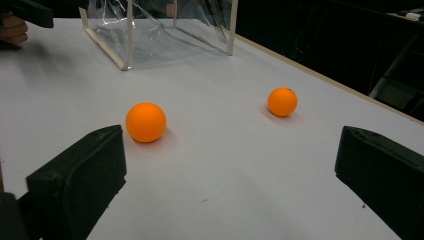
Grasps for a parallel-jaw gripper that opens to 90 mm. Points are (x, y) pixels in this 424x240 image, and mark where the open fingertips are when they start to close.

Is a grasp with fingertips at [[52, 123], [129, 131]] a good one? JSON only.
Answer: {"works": false, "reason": "finger_hits_object"}

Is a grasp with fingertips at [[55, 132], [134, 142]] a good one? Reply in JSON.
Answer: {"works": false, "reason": "finger_hits_object"}

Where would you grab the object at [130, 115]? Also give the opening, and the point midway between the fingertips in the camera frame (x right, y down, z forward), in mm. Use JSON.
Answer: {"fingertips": [[111, 122], [182, 134]], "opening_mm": 75, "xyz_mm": [-66, 8, 226]}

